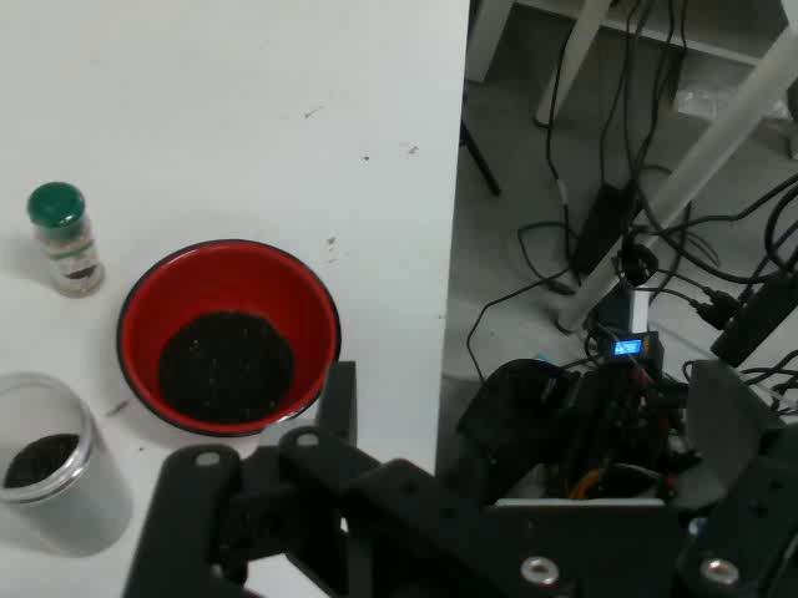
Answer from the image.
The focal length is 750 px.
The width across the red bowl at 233,274 works out to 15.1 cm.
